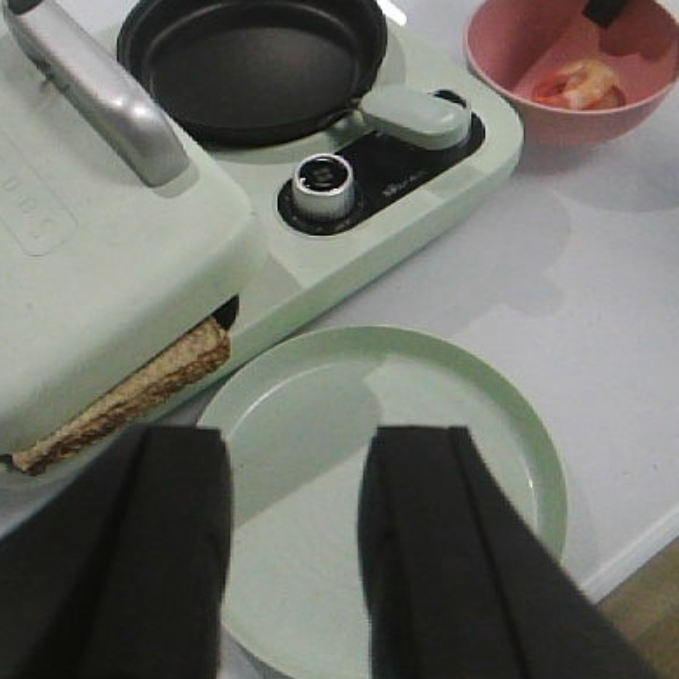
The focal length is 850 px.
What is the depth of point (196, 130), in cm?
48.9
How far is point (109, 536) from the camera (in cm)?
8.5
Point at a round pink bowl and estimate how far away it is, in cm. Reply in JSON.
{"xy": [529, 28], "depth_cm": 58.8}
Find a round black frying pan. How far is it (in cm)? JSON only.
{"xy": [257, 49], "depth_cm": 55.4}
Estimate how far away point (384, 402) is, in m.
0.45
